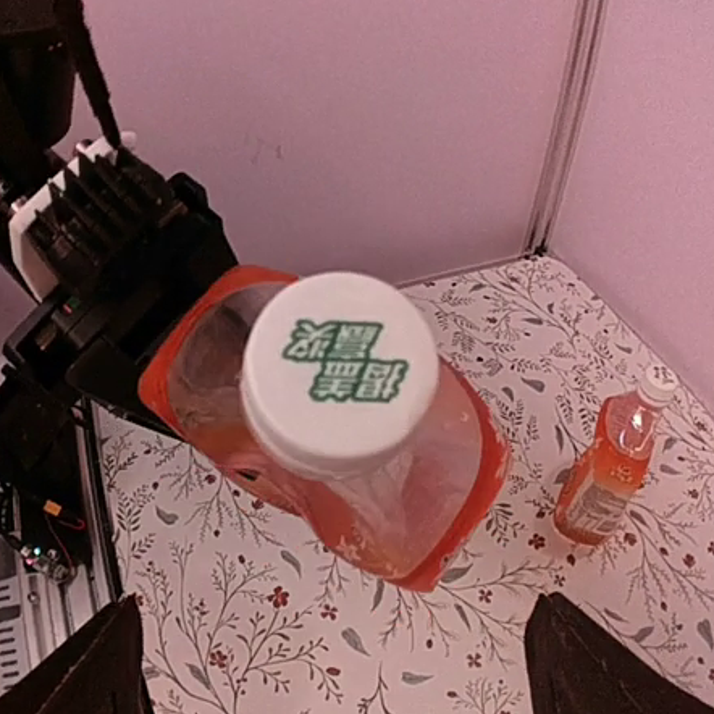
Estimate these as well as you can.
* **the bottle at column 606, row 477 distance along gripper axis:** 24.9cm
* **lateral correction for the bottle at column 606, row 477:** Right
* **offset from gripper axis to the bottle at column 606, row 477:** 22.2cm right, 17.2cm down
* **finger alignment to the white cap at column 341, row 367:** 0.1cm right, 5.2cm up
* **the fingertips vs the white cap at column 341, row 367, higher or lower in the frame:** Lower
